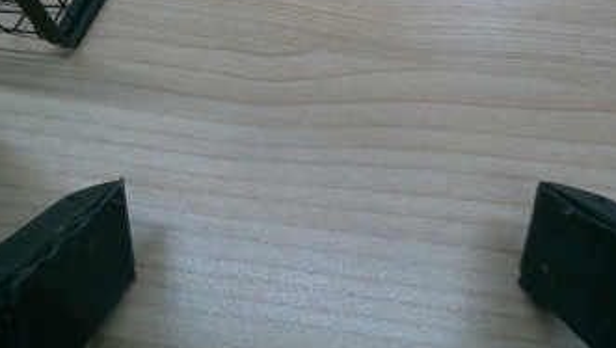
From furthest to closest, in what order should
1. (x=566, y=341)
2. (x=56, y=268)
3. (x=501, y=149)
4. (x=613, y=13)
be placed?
(x=613, y=13), (x=501, y=149), (x=566, y=341), (x=56, y=268)

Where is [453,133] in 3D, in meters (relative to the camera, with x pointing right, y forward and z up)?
(0.040, 0.114, 0.011)

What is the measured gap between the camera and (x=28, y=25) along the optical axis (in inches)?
5.02

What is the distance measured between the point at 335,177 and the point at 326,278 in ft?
0.086

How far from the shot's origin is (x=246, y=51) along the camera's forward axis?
4.92 inches

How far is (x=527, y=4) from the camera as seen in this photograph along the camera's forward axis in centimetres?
13.7

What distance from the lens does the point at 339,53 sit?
12.5 cm

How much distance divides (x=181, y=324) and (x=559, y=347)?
0.274 ft

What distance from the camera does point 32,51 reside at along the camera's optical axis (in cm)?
12.3

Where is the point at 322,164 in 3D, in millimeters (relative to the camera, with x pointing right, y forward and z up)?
(4, 109, 3)

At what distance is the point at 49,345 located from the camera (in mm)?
60

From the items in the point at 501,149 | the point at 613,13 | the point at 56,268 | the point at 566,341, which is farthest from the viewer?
the point at 613,13

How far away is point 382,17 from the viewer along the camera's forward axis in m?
0.133

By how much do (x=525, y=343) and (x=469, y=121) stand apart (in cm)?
5.8

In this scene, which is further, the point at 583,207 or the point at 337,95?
the point at 337,95

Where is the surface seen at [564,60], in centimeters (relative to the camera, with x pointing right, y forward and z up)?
(7.9, 12.7, 3.5)

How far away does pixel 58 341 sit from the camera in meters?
0.062

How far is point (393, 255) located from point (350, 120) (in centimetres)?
4.0

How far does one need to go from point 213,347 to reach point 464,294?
58mm

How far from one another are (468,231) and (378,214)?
0.073 feet

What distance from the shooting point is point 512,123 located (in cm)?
11.6

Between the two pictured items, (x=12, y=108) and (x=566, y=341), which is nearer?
(x=566, y=341)

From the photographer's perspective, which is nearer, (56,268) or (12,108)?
(56,268)
